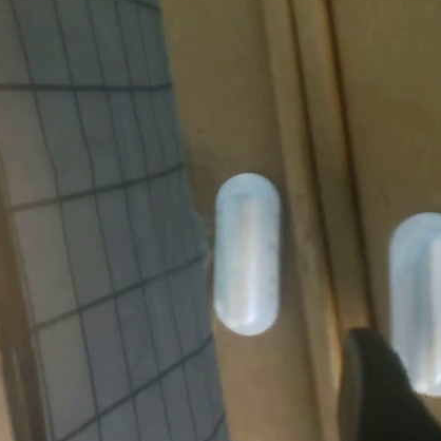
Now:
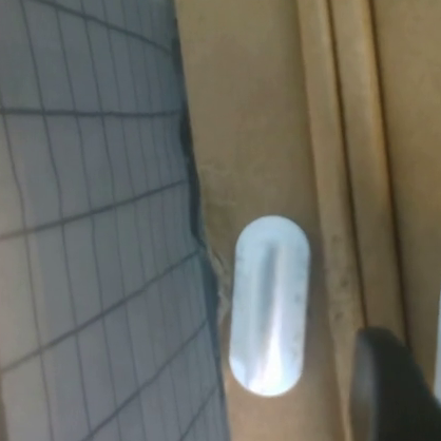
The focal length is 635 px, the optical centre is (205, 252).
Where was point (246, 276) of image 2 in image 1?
[225, 230]
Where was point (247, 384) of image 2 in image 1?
[230, 325]
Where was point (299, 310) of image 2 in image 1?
[272, 259]
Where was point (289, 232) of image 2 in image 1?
[262, 187]
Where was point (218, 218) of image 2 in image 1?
[201, 178]
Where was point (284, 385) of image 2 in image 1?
[262, 325]
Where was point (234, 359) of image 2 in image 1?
[218, 302]
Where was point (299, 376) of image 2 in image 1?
[275, 317]
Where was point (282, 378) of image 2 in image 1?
[260, 318]
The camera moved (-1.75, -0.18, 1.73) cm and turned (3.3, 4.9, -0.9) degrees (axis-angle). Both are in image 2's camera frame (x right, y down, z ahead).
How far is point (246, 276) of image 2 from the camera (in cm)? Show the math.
Same point in image 1: (225, 230)
Lens distortion: small
With the camera's turn undone = (225, 230) rotated by (-3.3, -4.9, 0.9) degrees = (171, 266)
Parallax in x = 171 - 246 = -75 px
Pixels from centre = 171 - 205 = -34 px
Depth = (focal length * move right - pixels from centre * move ahead) / parallax = (635 * (-1.75) - (-34) * 1.73) / (-75) = (-1111.25 - (-58.82)) / (-75) = -1052.43 / (-75) = 14.0 cm
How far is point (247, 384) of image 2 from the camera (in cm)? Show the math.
Same point in image 1: (230, 325)
Lens distortion: small
With the camera's turn undone = (230, 325) rotated by (-3.3, -4.9, 0.9) degrees = (174, 362)
Parallax in x = 174 - 247 = -73 px
Pixels from centre = 174 - 205 = -31 px
Depth = (focal length * move right - pixels from centre * move ahead) / parallax = (635 * (-1.75) - (-31) * 1.73) / (-73) = (-1111.25 - (-53.63)) / (-73) = -1057.62 / (-73) = 14.5 cm
